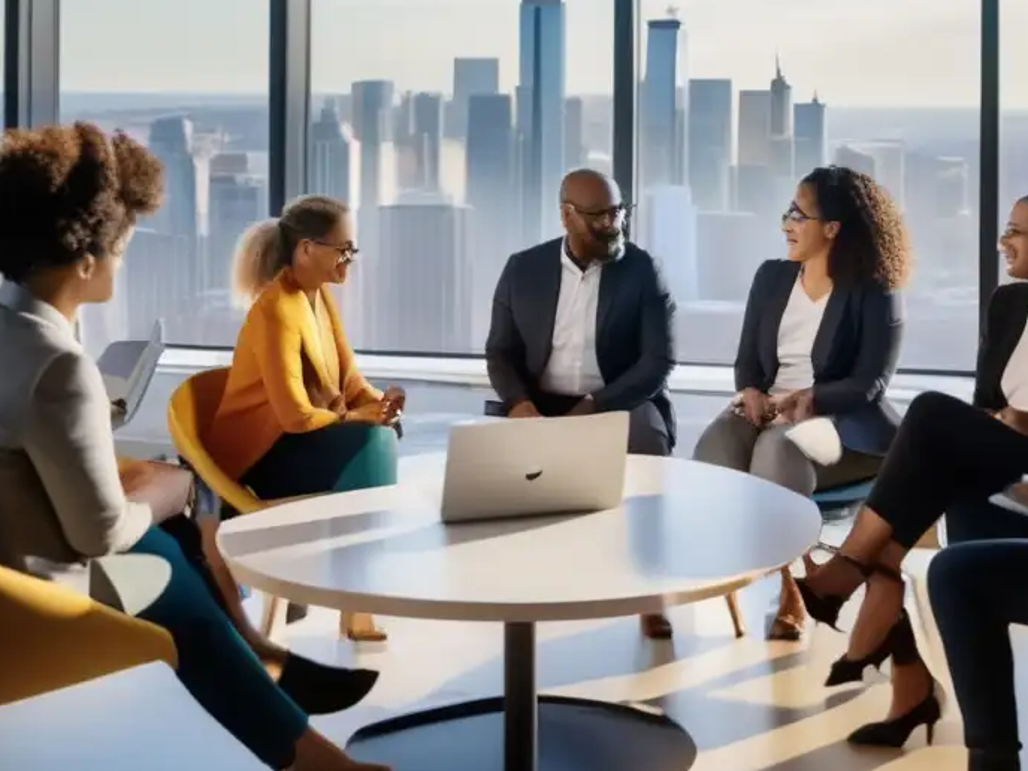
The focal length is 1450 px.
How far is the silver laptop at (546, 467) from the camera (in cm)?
291.8
